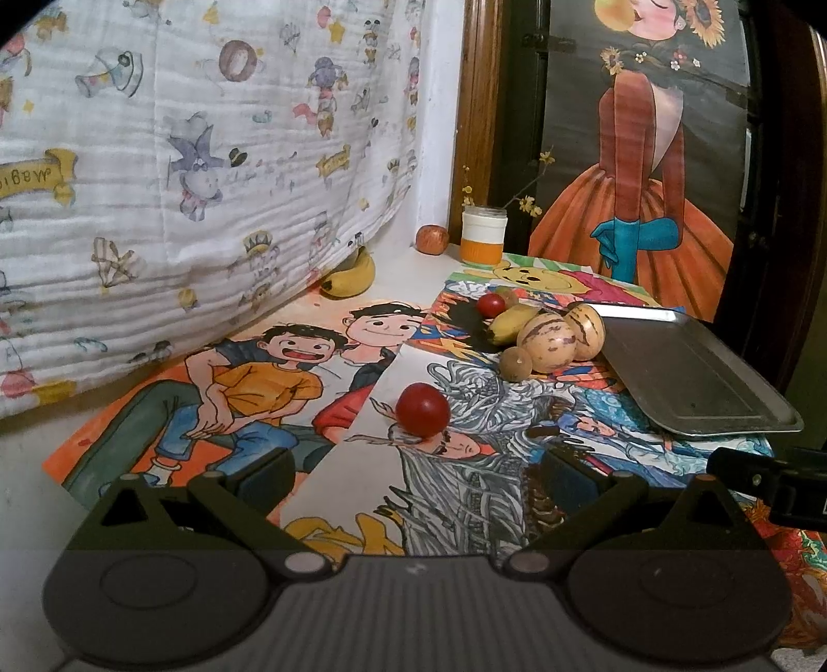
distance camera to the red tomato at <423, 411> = 21.7 cm.
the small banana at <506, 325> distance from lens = 35.1 cm.
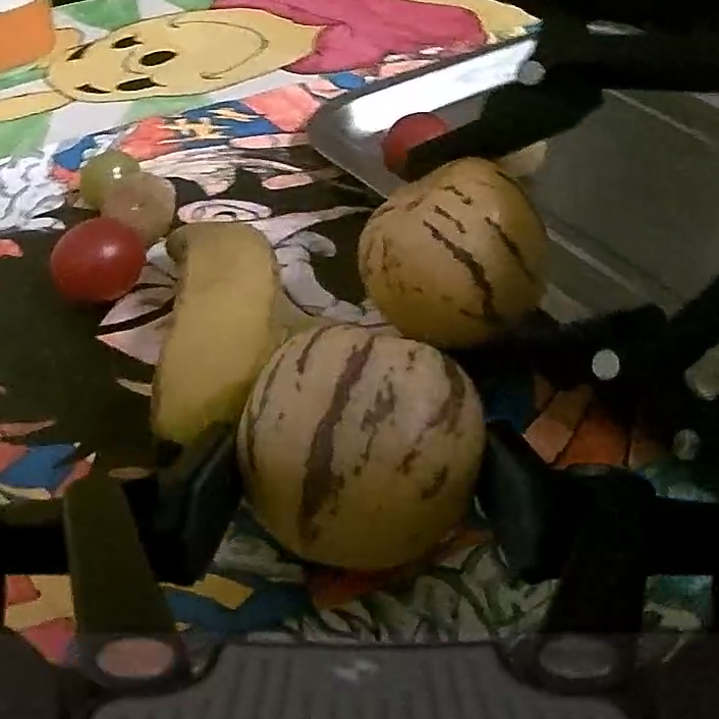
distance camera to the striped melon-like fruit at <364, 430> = 13.4 cm.
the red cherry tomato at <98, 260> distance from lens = 23.1 cm.
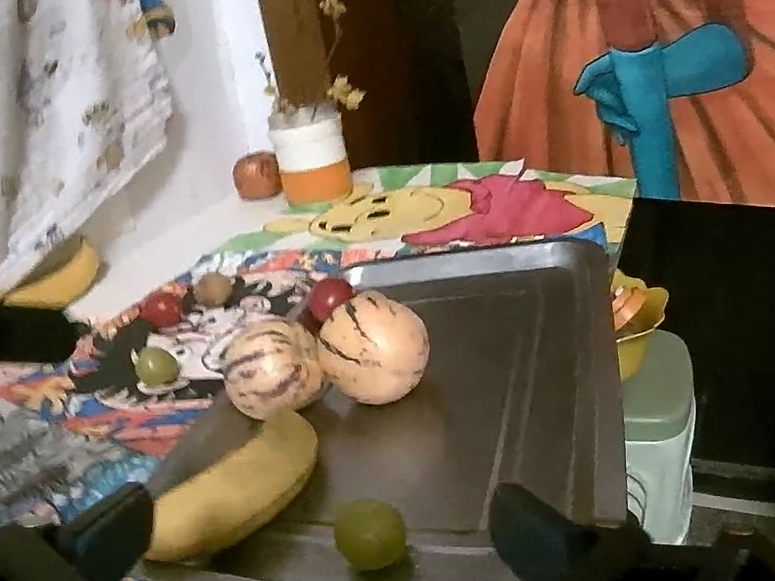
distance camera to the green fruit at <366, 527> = 20.2 cm.
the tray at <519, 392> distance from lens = 27.7 cm.
